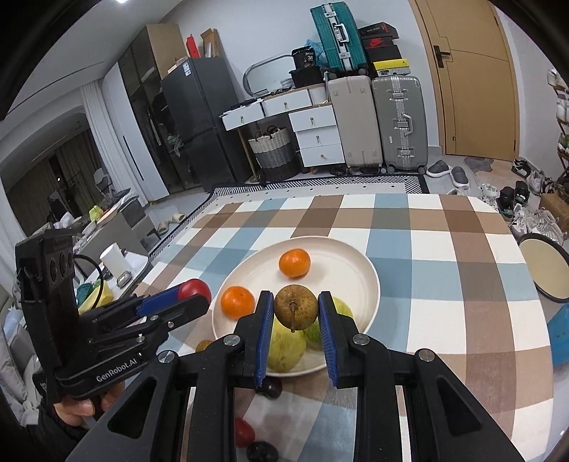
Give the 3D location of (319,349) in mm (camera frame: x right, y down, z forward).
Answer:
(26, 114, 221)

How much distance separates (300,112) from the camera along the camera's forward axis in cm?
160.4

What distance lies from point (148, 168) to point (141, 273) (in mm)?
3051

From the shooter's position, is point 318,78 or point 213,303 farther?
point 318,78

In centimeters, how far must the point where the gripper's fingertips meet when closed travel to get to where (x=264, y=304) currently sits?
2.9

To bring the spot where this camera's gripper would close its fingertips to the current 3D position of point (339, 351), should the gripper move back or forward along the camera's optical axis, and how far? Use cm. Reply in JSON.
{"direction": "back", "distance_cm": 5.6}

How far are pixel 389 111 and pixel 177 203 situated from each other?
2852 mm

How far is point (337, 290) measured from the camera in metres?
0.28

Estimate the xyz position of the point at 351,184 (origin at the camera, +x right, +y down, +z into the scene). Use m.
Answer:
(0.458, -0.496, 1.674)

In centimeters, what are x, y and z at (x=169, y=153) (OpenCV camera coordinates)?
(-173.1, -127.9, 246.1)

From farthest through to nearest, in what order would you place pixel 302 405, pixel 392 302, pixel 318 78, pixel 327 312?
1. pixel 318 78
2. pixel 392 302
3. pixel 302 405
4. pixel 327 312

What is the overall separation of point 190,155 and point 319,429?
8.992ft

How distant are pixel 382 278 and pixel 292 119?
1.80 meters

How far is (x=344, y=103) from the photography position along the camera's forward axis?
4.662 feet

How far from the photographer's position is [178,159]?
2.48 metres

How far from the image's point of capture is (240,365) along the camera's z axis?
0.07m

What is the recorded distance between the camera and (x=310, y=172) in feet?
6.95

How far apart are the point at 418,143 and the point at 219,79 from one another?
81.36 inches

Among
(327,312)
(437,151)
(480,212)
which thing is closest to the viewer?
(327,312)

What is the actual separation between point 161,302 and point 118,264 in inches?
28.90

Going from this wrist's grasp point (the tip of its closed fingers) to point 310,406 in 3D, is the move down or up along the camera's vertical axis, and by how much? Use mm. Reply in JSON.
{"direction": "down", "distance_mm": 124}

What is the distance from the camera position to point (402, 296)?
24.7cm

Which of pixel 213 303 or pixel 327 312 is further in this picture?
pixel 213 303

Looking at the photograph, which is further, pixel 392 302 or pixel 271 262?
pixel 271 262

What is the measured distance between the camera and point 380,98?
1.27m

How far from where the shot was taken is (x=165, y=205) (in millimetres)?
2969

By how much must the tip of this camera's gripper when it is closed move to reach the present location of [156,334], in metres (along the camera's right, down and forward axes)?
(-0.109, 0.032, 0.006)
